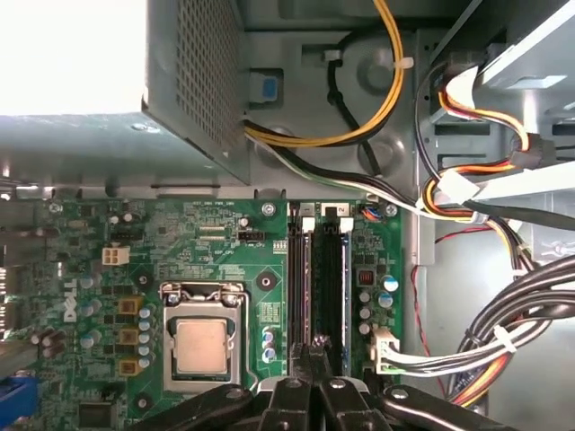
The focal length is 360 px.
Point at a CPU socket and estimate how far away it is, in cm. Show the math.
Pixel: (202, 323)
Endpoints: (163, 337), (242, 337)
Size in pixels = 242 - 163 = 79 px
Actual size ≈ 4.6 cm
Depth = focal length * actual size / size in pixels = 360 * 4.6 / 79 = 21.0 cm
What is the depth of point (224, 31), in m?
0.152
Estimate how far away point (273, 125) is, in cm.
22.5
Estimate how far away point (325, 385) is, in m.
0.107
